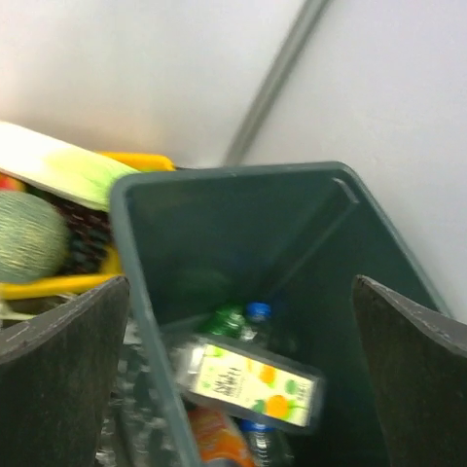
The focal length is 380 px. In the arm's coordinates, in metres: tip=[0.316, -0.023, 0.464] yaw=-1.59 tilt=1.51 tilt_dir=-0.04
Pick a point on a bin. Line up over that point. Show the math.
Bin: at (282, 235)
Where the gripper would land: (175, 370)
Gap right in the image ≈ 0.141 m
Gap up in the image ≈ 0.219 m
Image right, in the arm's axes = (cos(yaw), sin(yaw)) = (cos(-1.59), sin(-1.59)) = (-0.019, -1.000)
Image up, in the arm's axes = (-sin(yaw), cos(yaw)) = (1.000, -0.019)
Move = gap right * image right + gap up * image up = 0.141 * (-0.019, -1.000) + 0.219 * (1.000, -0.019) = (0.216, -0.145) m
Target = tip + move = (0.316, -0.023) + (0.216, -0.145) = (0.532, -0.168) m
Distance to move = sqrt(0.216^2 + (-0.145)^2) = 0.260 m
Lined up before moving (within 0.02 m)? 0.260 >= 0.02, so no
